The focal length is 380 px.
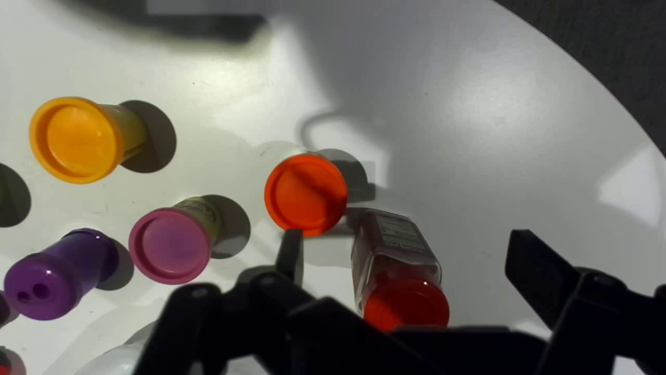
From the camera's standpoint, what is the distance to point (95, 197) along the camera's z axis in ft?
0.95

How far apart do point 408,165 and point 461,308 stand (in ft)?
0.42

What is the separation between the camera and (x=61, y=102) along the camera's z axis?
217 millimetres

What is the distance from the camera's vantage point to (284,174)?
0.23 meters

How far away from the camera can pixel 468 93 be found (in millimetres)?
268

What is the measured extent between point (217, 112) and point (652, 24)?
118.2cm

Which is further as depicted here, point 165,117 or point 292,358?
point 165,117

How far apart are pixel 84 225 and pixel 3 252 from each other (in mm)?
72

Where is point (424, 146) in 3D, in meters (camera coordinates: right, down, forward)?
(0.065, -0.032, 0.278)

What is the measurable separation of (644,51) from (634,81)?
74mm

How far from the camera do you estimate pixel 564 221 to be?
0.29 m

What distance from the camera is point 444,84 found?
267mm

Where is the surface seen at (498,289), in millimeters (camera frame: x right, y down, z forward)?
(132, 81, 309)

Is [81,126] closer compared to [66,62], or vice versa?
[81,126]

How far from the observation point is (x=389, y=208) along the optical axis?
0.954 feet

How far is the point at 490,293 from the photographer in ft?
1.02

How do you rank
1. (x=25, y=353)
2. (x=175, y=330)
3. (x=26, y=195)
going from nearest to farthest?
(x=175, y=330) < (x=26, y=195) < (x=25, y=353)

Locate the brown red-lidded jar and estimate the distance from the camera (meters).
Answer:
[407,302], 0.190 meters
